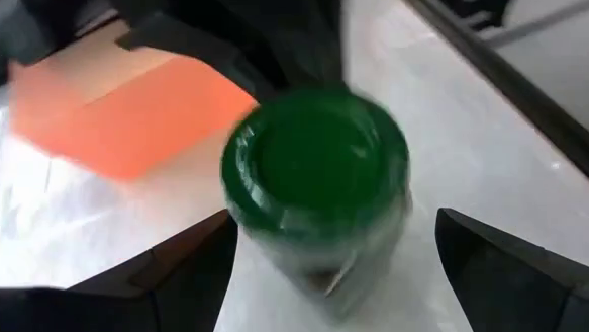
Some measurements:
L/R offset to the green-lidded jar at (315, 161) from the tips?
0.3 inches to the left
